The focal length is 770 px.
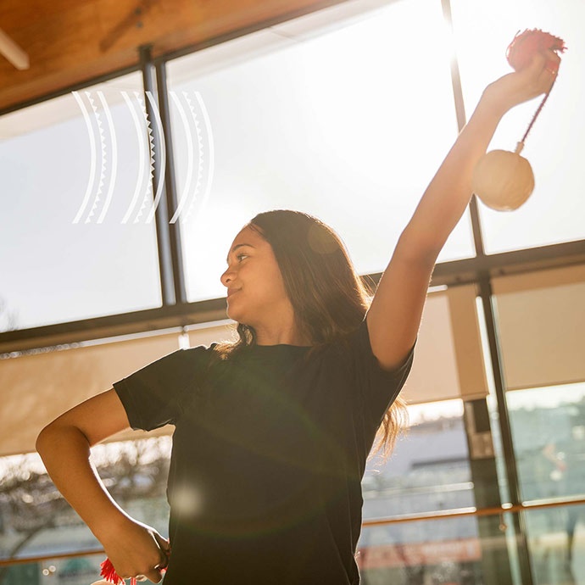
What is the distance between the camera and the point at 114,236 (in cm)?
441

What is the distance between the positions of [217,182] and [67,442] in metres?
3.27

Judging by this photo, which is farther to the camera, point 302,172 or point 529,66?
point 302,172

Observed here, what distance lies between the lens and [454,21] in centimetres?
394

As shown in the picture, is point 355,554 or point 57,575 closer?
point 355,554

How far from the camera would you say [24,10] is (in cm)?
441

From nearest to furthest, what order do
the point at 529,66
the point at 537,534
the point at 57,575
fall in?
the point at 529,66 → the point at 537,534 → the point at 57,575

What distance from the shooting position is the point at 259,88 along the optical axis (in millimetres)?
4223

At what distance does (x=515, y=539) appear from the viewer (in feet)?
11.4

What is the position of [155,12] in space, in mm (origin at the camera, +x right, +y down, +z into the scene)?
(-765, -1566, 4289)

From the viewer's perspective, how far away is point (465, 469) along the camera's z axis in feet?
11.8

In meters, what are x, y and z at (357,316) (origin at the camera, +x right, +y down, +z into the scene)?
(0.10, 0.04, 1.22)

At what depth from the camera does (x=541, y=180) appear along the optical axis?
369cm

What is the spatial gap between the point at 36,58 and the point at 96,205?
0.98 m

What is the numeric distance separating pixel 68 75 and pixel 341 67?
5.64 ft

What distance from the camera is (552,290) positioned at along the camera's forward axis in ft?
11.7

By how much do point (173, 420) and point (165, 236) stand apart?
318 centimetres

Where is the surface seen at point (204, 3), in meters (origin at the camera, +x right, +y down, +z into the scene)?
(-0.48, -1.58, 4.20)

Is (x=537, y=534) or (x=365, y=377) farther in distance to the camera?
(x=537, y=534)

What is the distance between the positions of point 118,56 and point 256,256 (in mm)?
3640

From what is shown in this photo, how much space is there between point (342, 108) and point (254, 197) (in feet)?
2.18

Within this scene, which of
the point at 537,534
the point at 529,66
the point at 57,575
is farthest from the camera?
the point at 57,575

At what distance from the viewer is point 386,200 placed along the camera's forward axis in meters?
3.92
